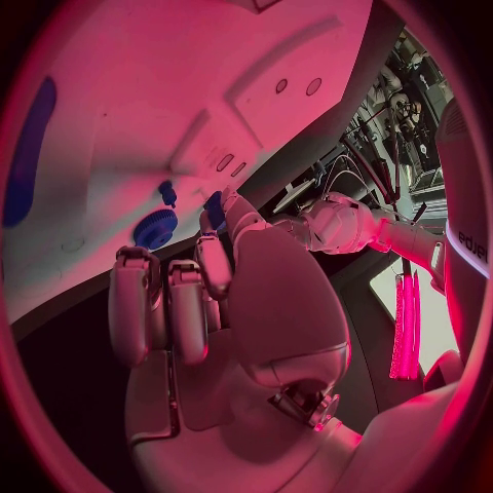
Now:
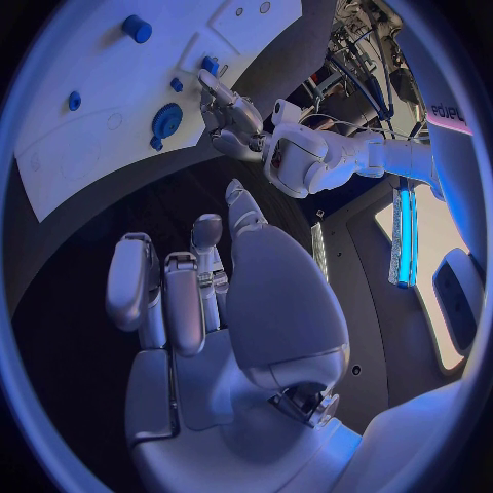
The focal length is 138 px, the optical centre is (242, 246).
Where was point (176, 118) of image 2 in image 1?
[168, 231]
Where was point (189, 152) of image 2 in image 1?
[186, 241]
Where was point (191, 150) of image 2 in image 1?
[189, 239]
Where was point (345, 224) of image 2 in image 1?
[340, 292]
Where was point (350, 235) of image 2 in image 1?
[345, 304]
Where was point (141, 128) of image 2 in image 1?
[119, 240]
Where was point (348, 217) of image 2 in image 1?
[343, 284]
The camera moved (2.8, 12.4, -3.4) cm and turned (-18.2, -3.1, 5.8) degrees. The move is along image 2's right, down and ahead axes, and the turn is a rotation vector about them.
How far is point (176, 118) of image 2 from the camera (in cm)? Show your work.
Match in image 1: (168, 231)
Lens distortion: too large to triangulate
Depth ≈ 18.8 cm
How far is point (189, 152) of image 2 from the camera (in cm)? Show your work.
Match in image 1: (186, 241)
Lens distortion: too large to triangulate
Depth ≈ 36.5 cm
